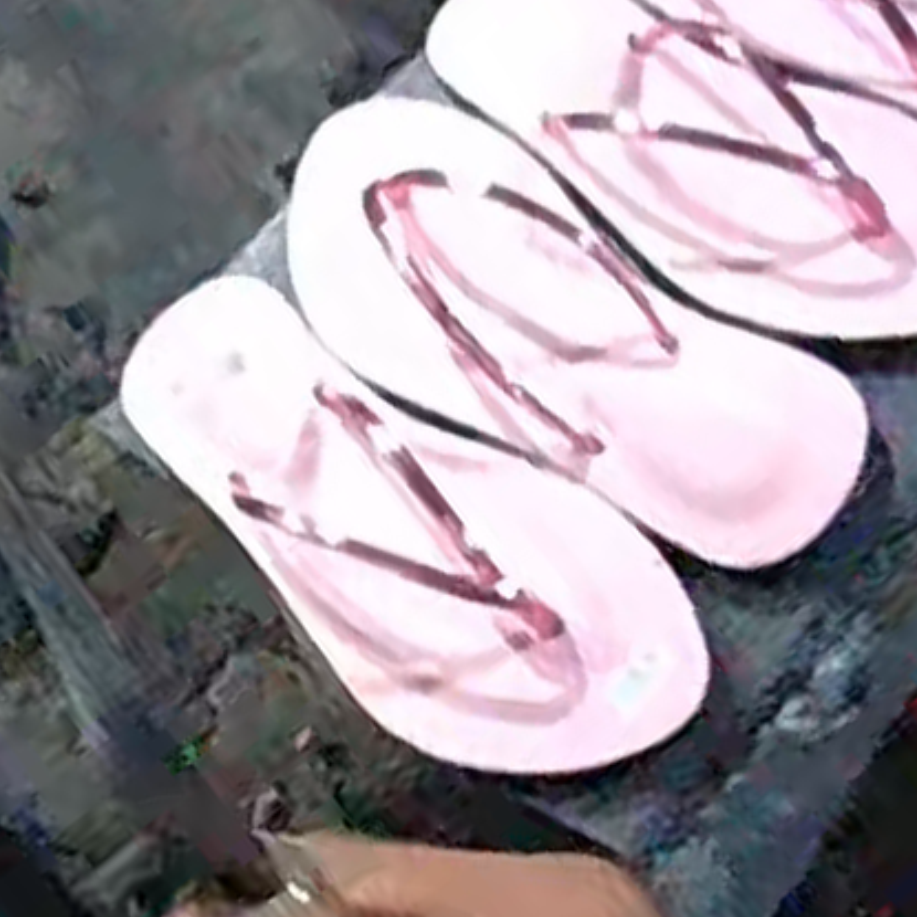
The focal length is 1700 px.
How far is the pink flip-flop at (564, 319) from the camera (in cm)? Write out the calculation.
Endpoints: (299, 159), (826, 535)
True size ≈ 21.6 cm
Size in the image = √((826 − 299)² + (535 − 159)²) = 647 px
Depth = focal length × true size ÷ size in the image = 1700 × 21.6 ÷ 647 = 56.8 cm
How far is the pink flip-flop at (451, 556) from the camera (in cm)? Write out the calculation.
Endpoints: (123, 369), (683, 730)
True size ≈ 21.9 cm
Size in the image = √((683 − 123)² + (730 − 369)²) = 666 px
Depth = focal length × true size ÷ size in the image = 1700 × 21.9 ÷ 666 = 55.9 cm
